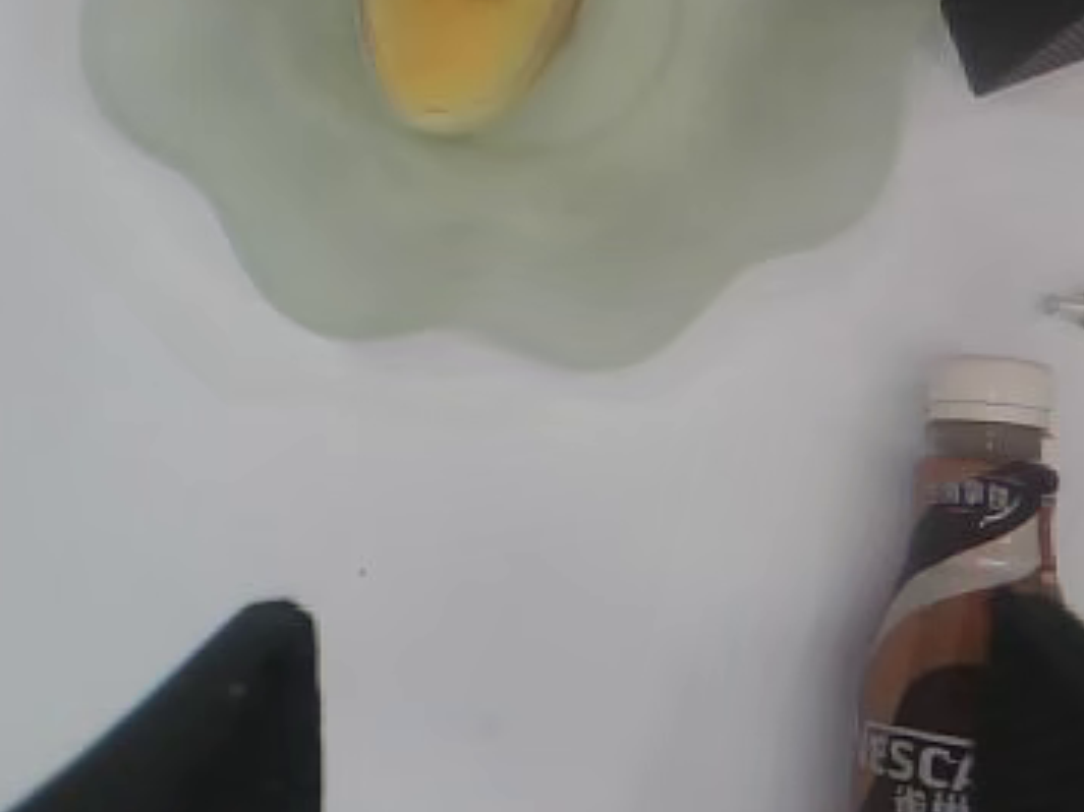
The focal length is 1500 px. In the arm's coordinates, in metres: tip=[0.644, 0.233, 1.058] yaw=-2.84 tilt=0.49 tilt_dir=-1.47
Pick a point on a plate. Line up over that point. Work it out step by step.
Plate: pixel (703, 132)
Spot straight below the gripper: (516, 543)
Error right in the picture ≈ 0.049 m
Error up in the picture ≈ 0.115 m
Picture right, in the arm's axes = (cos(yaw), sin(yaw)) = (cos(-2.84), sin(-2.84)) = (-0.955, -0.297)
Picture up, in the arm's axes = (-sin(yaw), cos(yaw)) = (0.297, -0.955)
Move = error right × picture right + error up × picture up = 0.049 × (-0.955, -0.297) + 0.115 × (0.297, -0.955) = (-0.013, -0.124) m
New position = tip + move = (0.644, 0.233) + (-0.013, -0.124) = (0.631, 0.109) m
Length of the move = √((-0.013)² + (-0.124)²) = 0.125 m
Lined up before the move (within 0.02 m)? 0.125 ≥ 0.02, so no
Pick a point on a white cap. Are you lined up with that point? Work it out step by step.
White cap: pixel (975, 389)
Spot straight below the gripper: (516, 543)
Error right in the picture ≈ 0.115 m
Error up in the picture ≈ 0.042 m
Picture right, in the arm's axes = (cos(yaw), sin(yaw)) = (cos(-2.84), sin(-2.84)) = (-0.955, -0.297)
Picture up, in the arm's axes = (-sin(yaw), cos(yaw)) = (0.297, -0.955)
Move = error right × picture right + error up × picture up = 0.115 × (-0.955, -0.297) + 0.042 × (0.297, -0.955) = (-0.097, -0.074) m
New position = tip + move = (0.644, 0.233) + (-0.097, -0.074) = (0.547, 0.159) m
Length of the move = √((-0.097)² + (-0.074)²) = 0.122 m
Lined up (within 0.02 m)? 0.122 ≥ 0.02, so no
